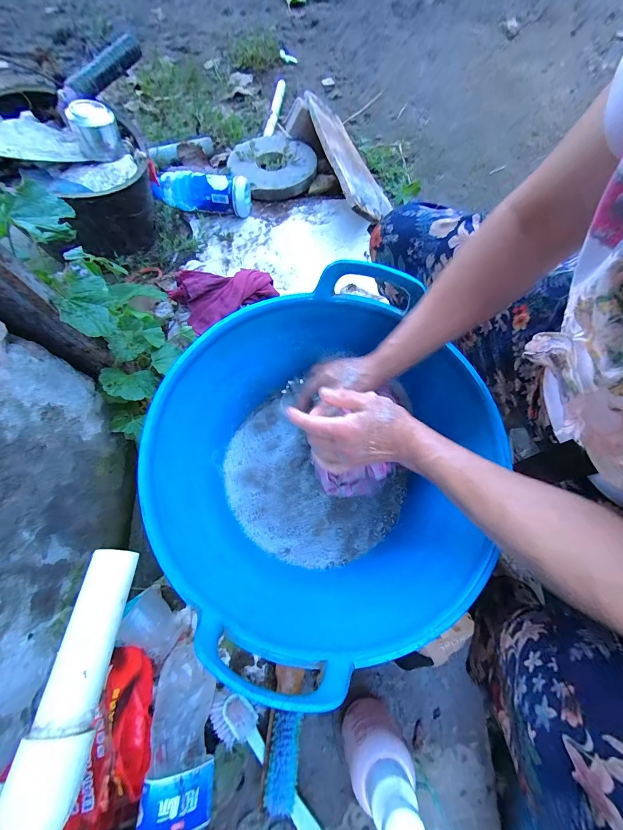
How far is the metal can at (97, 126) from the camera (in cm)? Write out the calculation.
Opposite edges: (79, 99), (112, 161)
Actual size ≈ 11.1 cm
Apparent size = sqrt((112 - 79)^2 + (161 - 99)^2) = 70 px
Focal length ≈ 310 px
Depth = focal length * actual size / apparent size = 310 * 11.1 / 70 = 49.2 cm
